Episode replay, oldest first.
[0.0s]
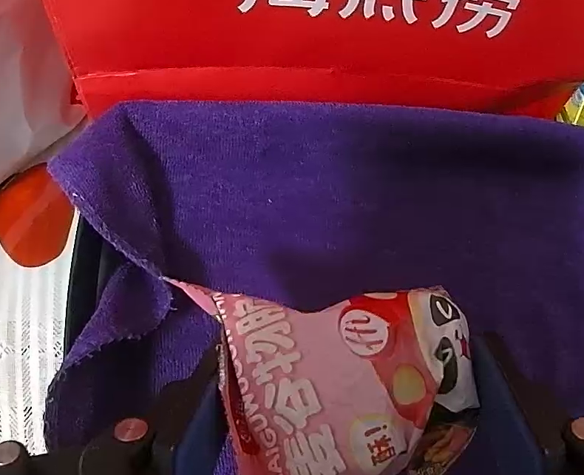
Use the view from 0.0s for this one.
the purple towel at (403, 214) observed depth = 18.9 centimeters
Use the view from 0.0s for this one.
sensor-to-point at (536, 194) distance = 19.7 centimeters
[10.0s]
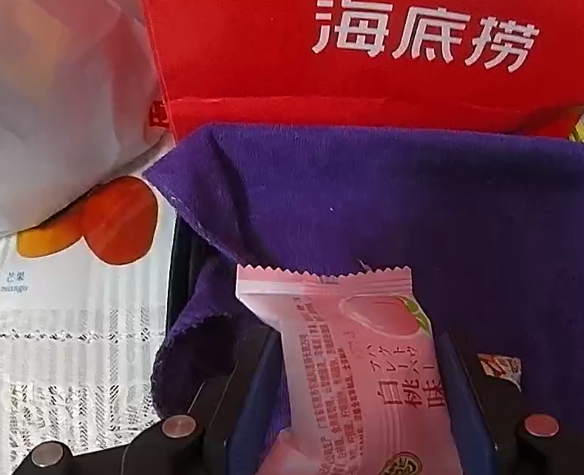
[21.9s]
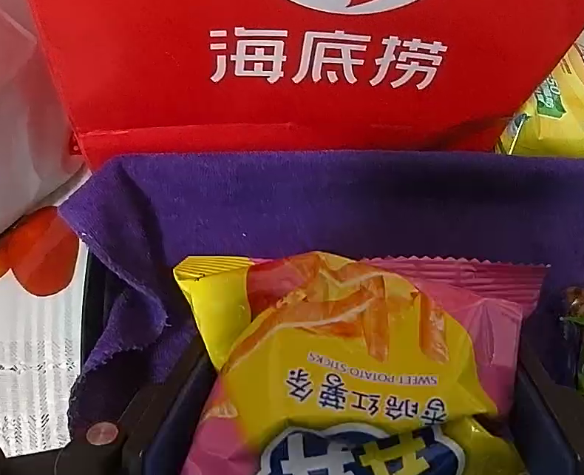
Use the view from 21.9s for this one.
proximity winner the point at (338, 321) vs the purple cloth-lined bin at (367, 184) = The point at (338, 321)
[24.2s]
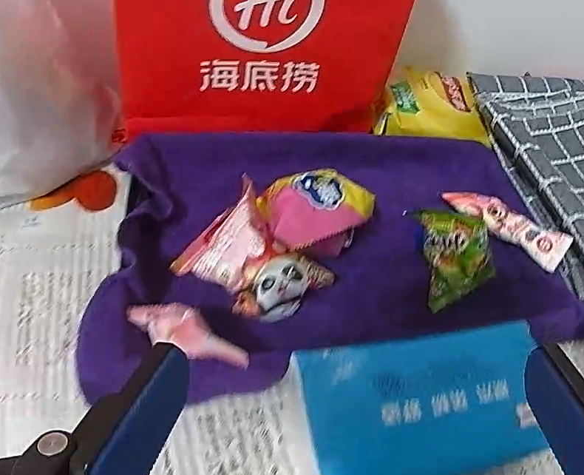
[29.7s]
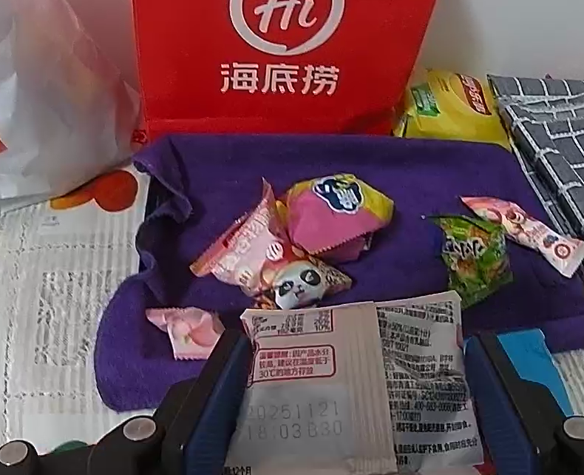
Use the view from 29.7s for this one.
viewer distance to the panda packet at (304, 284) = 28.6 centimeters
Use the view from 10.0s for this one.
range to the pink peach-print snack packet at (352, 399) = 10.2 centimeters
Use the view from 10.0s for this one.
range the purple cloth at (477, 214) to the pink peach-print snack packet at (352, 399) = 15.5 centimeters
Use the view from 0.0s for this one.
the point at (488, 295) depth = 17.8 centimeters
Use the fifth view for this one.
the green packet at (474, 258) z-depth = 30.9 centimeters
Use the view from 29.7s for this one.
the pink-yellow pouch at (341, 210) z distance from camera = 30.2 centimeters
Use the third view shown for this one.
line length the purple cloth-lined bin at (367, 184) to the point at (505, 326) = 13.8 centimeters
